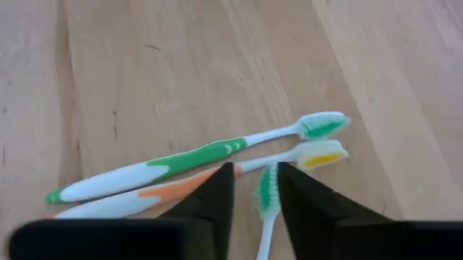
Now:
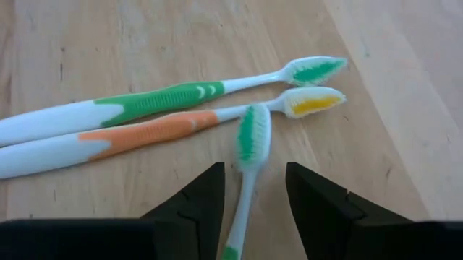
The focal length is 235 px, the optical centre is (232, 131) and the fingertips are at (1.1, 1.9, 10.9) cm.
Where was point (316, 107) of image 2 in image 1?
[323, 161]
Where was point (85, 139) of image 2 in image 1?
[142, 195]
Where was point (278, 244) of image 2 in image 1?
out of view
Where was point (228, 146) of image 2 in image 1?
[252, 192]
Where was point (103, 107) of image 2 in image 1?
[153, 168]
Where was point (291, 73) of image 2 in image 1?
[303, 130]
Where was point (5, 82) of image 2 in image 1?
[75, 146]
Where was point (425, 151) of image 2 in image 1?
[419, 190]
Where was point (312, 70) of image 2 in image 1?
[320, 128]
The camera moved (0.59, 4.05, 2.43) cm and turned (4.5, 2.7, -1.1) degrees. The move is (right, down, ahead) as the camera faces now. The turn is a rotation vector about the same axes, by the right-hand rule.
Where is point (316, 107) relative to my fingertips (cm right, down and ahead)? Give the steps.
Match in image 1: (323, 161)
Lens distortion: small
Corrected for the turn = (323, 161) rotated by (-4.5, -2.7, 1.1) degrees = (311, 181)
Disparity in y = 181 - 107 = 74 px
Pixels from centre = 181 - 131 = 50 px
Depth = (focal length × move down - pixels from centre × move ahead) / disparity = (235 × 4.05 - 50 × 2.43) / 74 = (951.75 - 121.5) / 74 = 830.25 / 74 = 11.2 cm
Right of the camera = (x - centre x) × depth / focal length = (316 - 232) × 11.2 / 235 = 4.0 cm
Down from the camera = (y - centre y) × depth / focal length = (107 - 131) × 11.2 / 235 = -1.1 cm
Offset = (right, down, depth) - fingertips = (4.0, -1.1, 11.2) - (1.1, 1.9, 10.9) = (2.9, -3.0, 0.3) cm
Between the fingers? no
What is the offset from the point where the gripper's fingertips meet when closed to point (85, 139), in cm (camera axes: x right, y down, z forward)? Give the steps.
Match in image 1: (142, 195)
Lens distortion: small
Corrected for the turn = (142, 195) rotated by (-4.5, -2.7, 1.1) degrees = (125, 215)
Disparity in y = 215 - 139 = 76 px
Pixels from centre = 215 - 131 = 84 px
Depth = (focal length × move down - pixels from centre × move ahead) / disparity = (235 × 4.05 - 84 × 2.43) / 76 = (951.75 - 204.12) / 76 = 747.63 / 76 = 9.8 cm
Right of the camera = (x - centre x) × depth / focal length = (85 - 232) × 9.8 / 235 = -6.1 cm
Down from the camera = (y - centre y) × depth / focal length = (139 - 131) × 9.8 / 235 = 0.3 cm
Offset = (right, down, depth) - fingertips = (-6.1, 0.3, 9.8) - (1.1, 1.9, 10.9) = (-7.2, -1.6, -1.1) cm
Between the fingers? no
